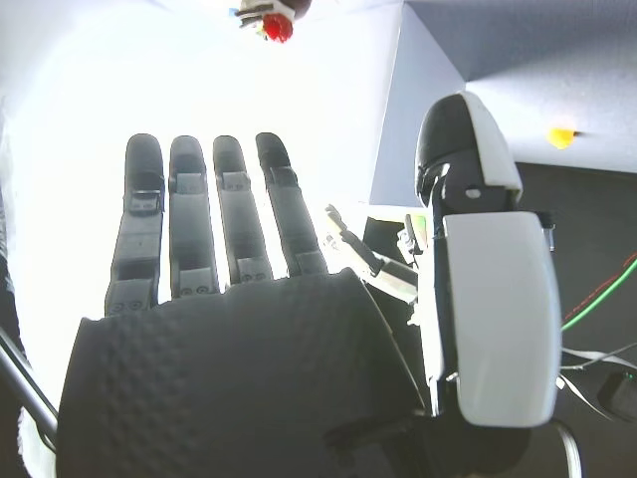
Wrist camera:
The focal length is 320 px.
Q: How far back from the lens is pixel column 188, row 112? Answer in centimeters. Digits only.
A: 37.7
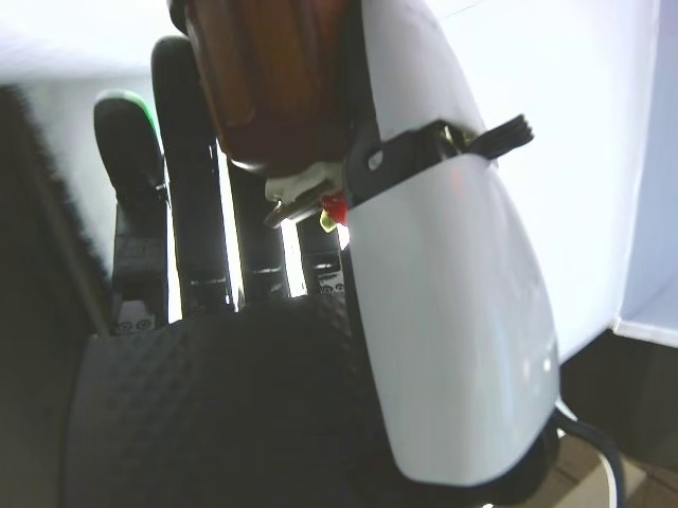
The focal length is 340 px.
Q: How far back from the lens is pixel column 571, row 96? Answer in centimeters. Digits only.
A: 15.2
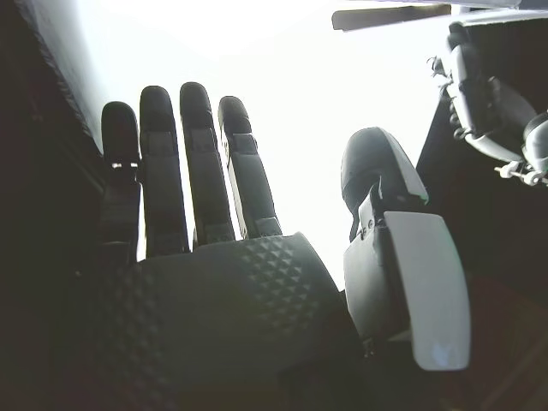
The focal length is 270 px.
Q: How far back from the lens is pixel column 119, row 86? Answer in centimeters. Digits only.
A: 26.2
